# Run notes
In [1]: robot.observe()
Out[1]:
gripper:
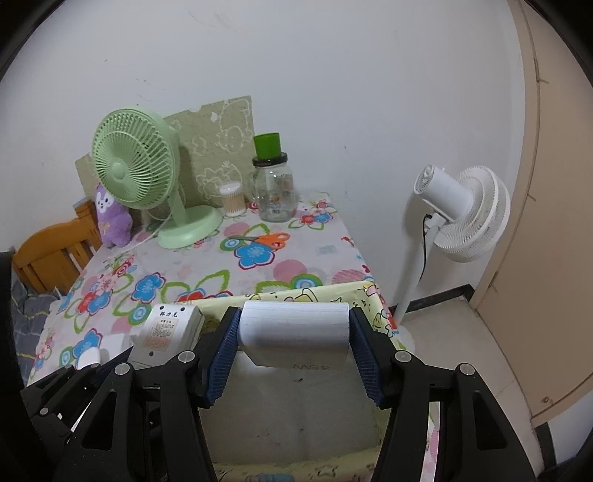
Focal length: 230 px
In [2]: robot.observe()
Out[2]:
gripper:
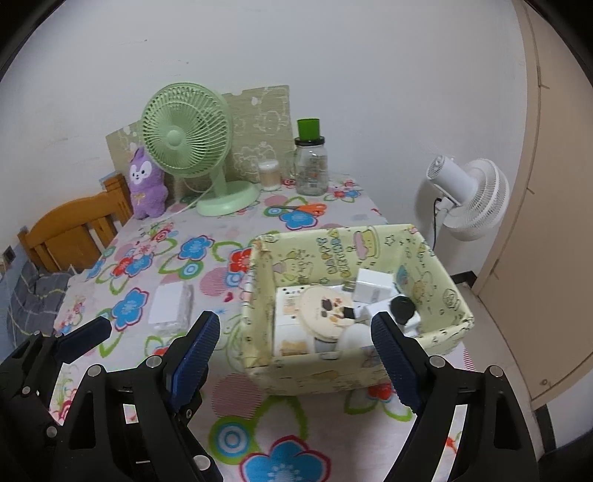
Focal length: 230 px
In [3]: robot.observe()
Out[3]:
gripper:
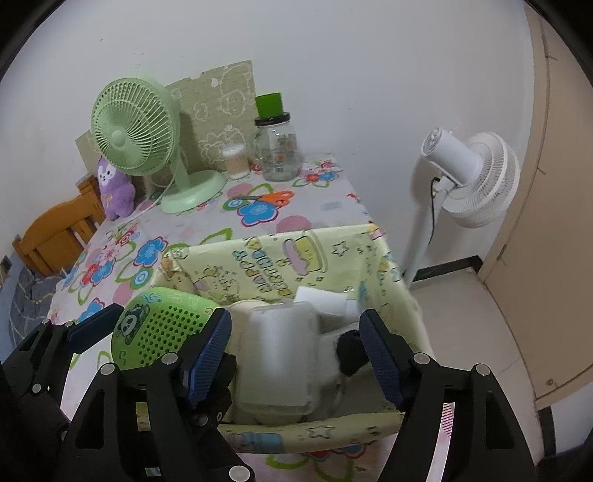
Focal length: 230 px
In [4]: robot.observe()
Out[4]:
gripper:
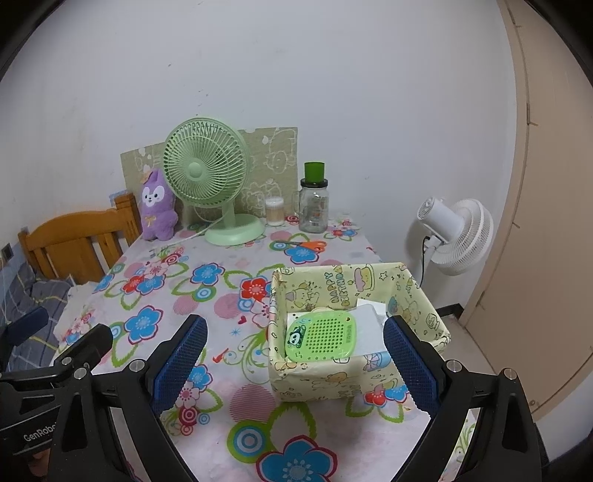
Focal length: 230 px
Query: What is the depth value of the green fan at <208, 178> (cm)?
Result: 44.1 centimetres
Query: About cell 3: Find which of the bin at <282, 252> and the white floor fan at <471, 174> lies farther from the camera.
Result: the white floor fan
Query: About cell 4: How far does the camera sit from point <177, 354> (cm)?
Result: 7.7 centimetres
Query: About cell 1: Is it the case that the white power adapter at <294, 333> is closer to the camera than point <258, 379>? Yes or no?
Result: yes
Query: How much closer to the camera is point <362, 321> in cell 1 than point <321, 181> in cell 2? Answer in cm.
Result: 42.6 centimetres
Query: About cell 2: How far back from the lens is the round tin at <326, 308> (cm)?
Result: 25.6 centimetres
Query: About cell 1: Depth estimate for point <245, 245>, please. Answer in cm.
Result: 43.7 centimetres
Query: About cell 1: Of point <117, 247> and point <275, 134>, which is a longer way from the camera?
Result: point <117, 247>
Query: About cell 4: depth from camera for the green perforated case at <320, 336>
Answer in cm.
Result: 26.2 centimetres
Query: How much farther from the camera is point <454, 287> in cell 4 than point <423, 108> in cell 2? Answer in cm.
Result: 56.5 centimetres
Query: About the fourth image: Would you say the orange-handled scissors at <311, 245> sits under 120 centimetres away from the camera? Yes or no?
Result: yes
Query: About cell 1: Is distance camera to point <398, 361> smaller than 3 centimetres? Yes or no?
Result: no
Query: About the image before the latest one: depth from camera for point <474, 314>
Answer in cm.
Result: 87.0 centimetres
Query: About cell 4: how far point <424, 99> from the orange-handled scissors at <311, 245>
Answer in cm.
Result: 65.4 centimetres
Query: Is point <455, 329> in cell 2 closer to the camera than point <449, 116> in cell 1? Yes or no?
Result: yes
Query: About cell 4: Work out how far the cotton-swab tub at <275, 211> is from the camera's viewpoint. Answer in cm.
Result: 64.7 centimetres
